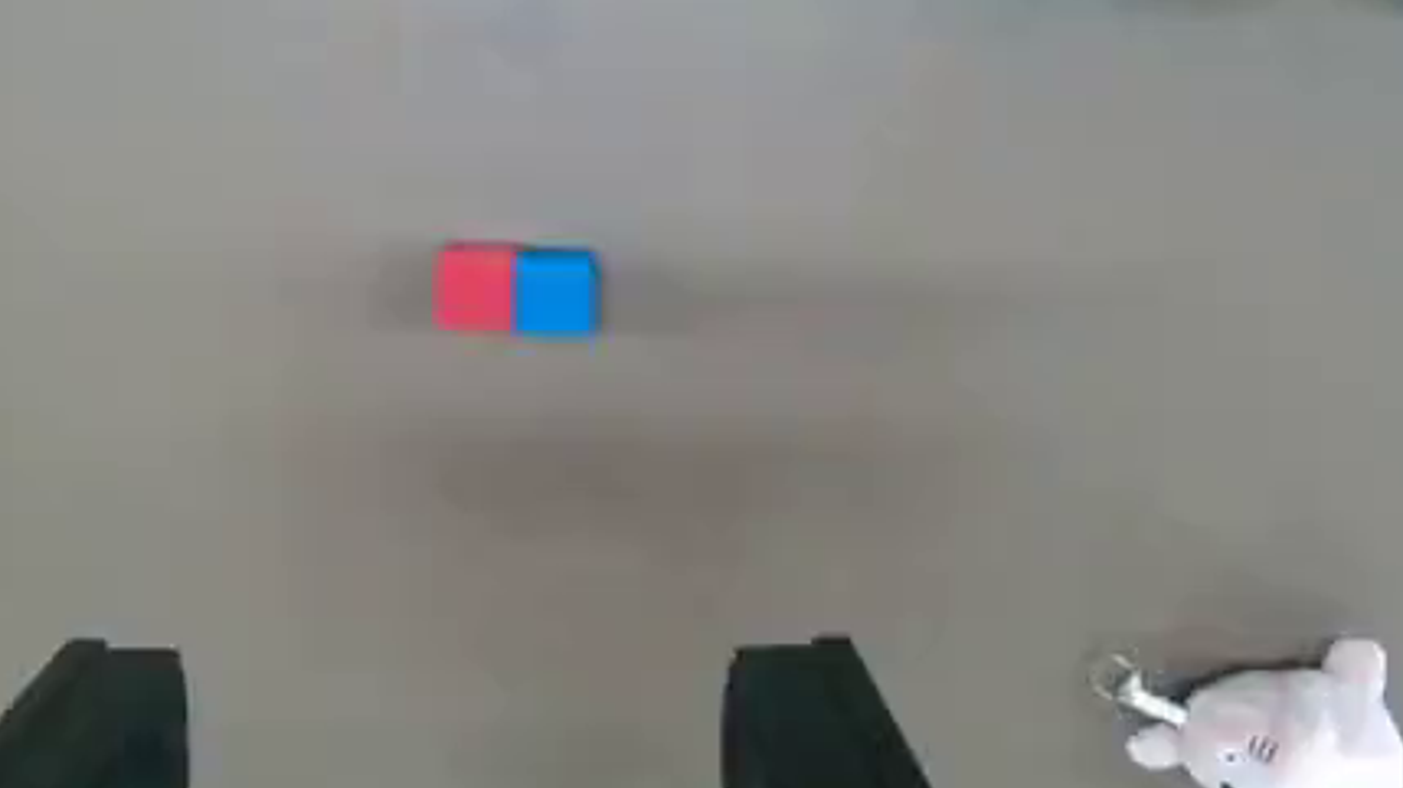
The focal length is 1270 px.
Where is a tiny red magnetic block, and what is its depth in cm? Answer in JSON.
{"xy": [475, 269], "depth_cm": 56.9}
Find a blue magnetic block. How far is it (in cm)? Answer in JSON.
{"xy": [554, 276], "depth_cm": 56.7}
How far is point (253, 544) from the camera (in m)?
0.63
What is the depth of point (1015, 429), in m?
0.60
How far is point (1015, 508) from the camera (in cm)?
61.3
